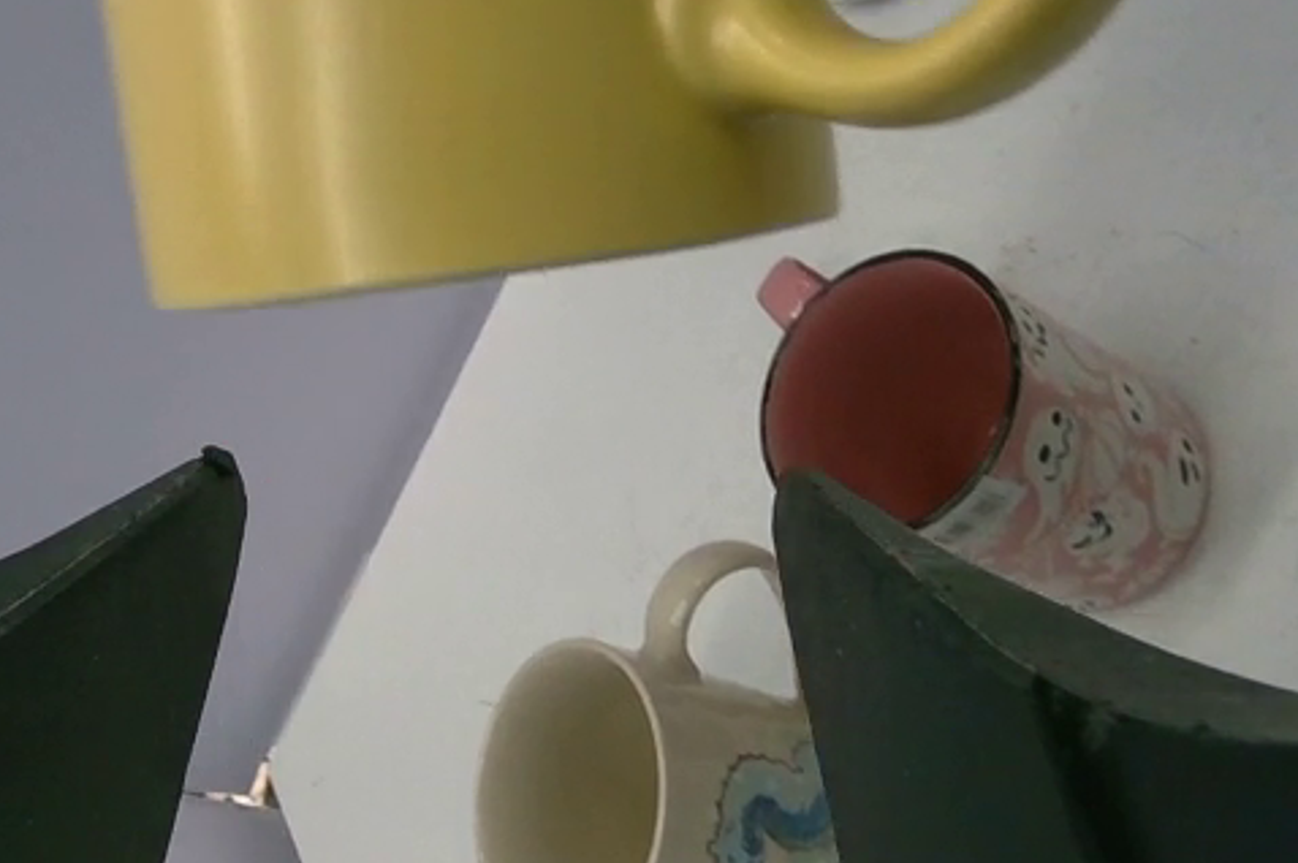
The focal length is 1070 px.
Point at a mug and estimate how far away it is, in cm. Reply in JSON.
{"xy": [908, 422], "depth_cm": 32.7}
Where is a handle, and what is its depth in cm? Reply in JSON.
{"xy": [750, 28], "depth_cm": 9.0}
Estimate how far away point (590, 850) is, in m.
0.360
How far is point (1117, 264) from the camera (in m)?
0.378
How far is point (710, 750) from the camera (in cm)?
30.9
